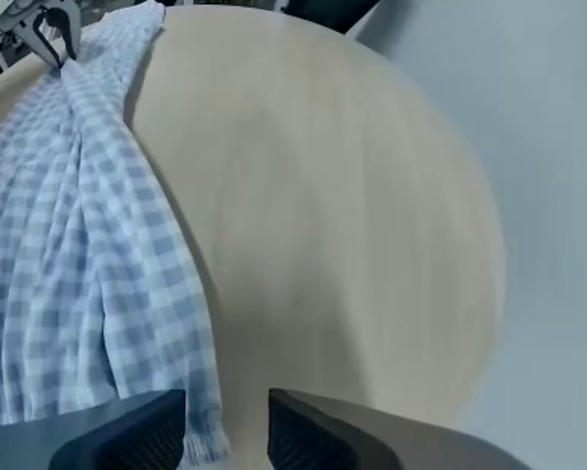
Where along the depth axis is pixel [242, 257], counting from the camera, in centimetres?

15.2 centimetres.

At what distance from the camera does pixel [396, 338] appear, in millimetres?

160 millimetres.

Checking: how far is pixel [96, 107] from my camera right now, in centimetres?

18.8 centimetres.

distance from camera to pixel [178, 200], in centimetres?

15.9 centimetres.

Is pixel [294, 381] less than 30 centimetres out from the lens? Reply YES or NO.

YES.

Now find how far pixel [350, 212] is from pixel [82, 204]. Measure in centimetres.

21.4 centimetres.

